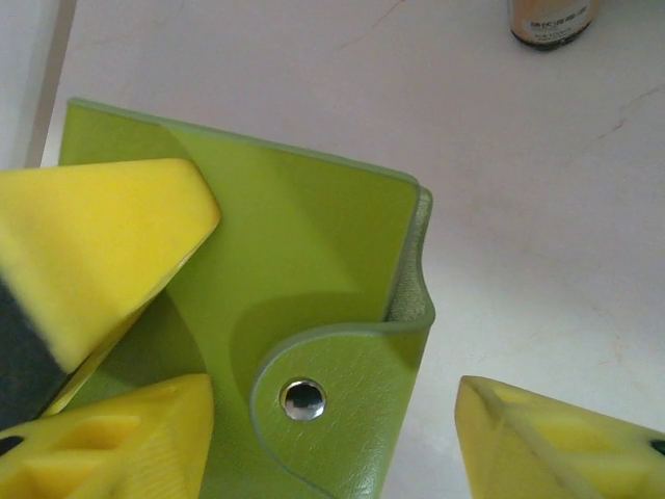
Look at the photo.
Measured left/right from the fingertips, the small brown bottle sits 107 millimetres right.
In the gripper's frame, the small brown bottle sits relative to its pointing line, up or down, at 82 millimetres up.
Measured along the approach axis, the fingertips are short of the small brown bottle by 167 millimetres.
